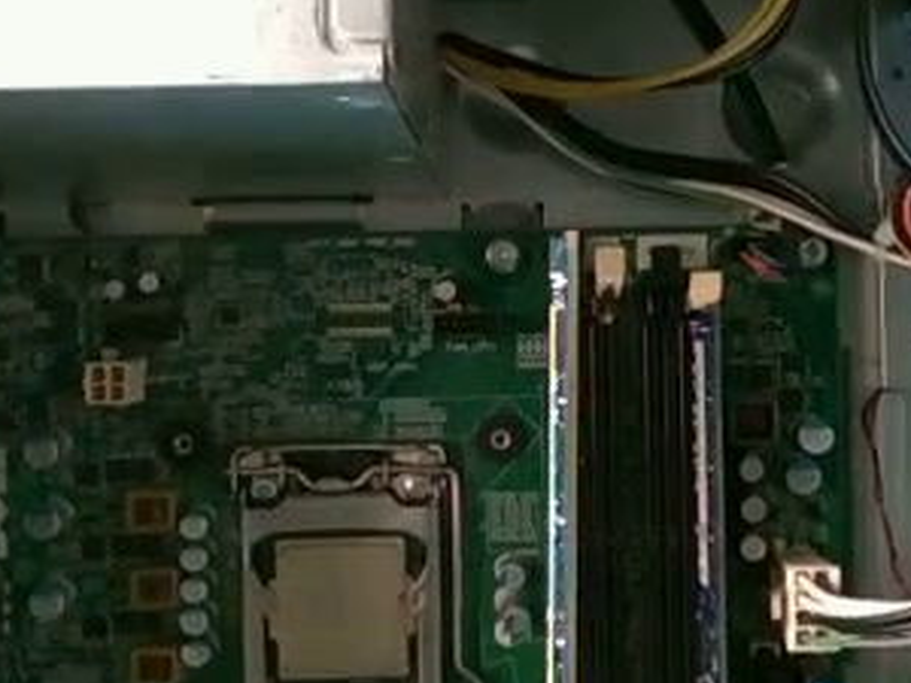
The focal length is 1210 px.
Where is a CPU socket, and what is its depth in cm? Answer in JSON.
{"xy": [350, 529], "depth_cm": 27.9}
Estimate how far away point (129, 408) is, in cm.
28.5
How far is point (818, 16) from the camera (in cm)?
29.6
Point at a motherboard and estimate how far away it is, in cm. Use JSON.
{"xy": [195, 575], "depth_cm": 28.3}
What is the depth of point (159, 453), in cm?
28.5
